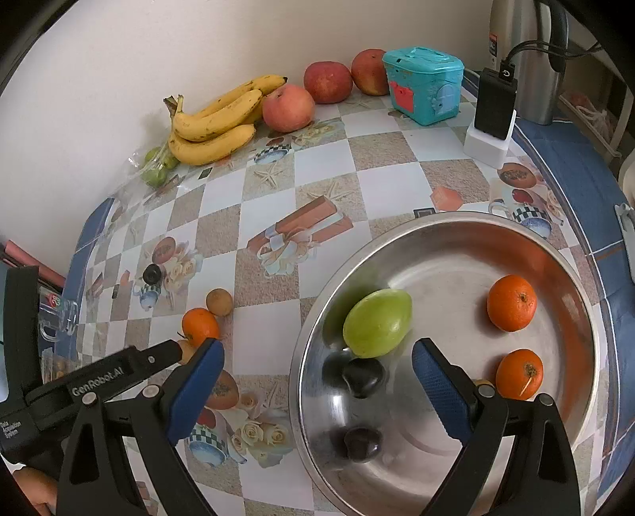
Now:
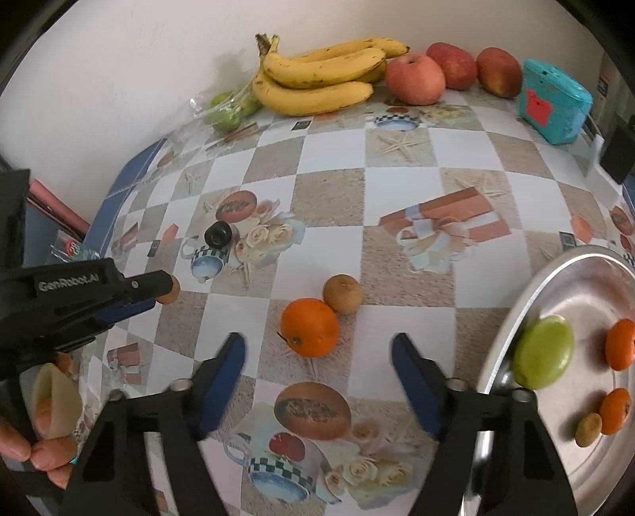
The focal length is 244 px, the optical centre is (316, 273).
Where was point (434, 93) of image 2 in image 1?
[301, 118]
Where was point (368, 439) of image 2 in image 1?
[251, 406]
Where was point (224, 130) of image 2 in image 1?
[155, 185]
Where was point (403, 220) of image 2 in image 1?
[263, 239]
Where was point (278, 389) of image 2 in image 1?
hidden
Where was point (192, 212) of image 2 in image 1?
[137, 259]
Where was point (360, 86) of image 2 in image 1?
[243, 129]
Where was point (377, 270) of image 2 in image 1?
[244, 281]
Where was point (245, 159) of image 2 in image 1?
[168, 210]
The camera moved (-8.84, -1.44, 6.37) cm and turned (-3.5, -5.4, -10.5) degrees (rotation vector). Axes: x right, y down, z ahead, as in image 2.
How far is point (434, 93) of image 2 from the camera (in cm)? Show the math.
In image 1: (301, 118)
Lens distortion: too large to triangulate
Depth ≈ 19.4 cm
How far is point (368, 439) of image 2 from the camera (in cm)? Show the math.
In image 1: (251, 406)
Lens distortion: too large to triangulate
Depth ≈ 12.5 cm
